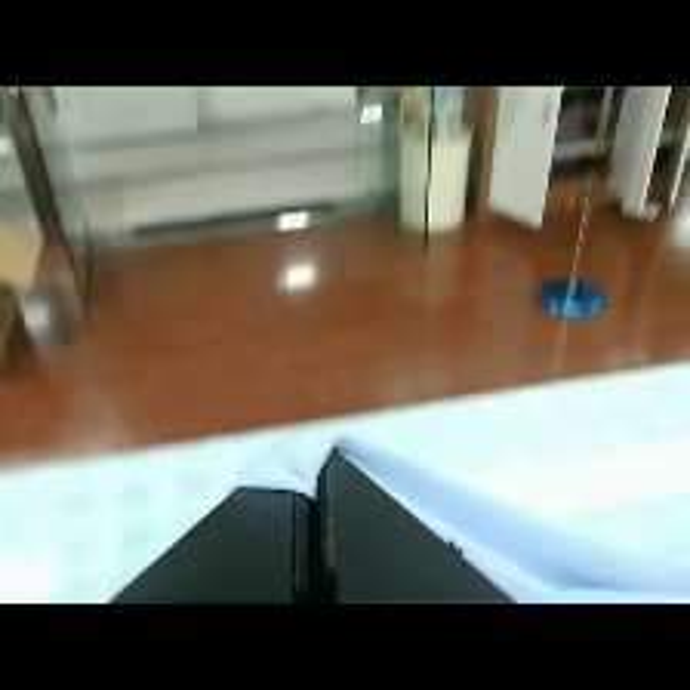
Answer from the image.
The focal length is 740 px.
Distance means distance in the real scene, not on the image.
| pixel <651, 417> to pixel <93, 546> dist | 75.9 cm |
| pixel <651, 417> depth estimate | 102.7 cm |
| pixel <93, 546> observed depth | 89.0 cm |
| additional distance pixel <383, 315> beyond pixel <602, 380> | 66.4 cm |
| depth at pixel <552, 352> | 163.3 cm |
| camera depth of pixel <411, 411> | 105.8 cm |
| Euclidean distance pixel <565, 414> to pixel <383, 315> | 76.7 cm |
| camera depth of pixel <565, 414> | 104.1 cm |
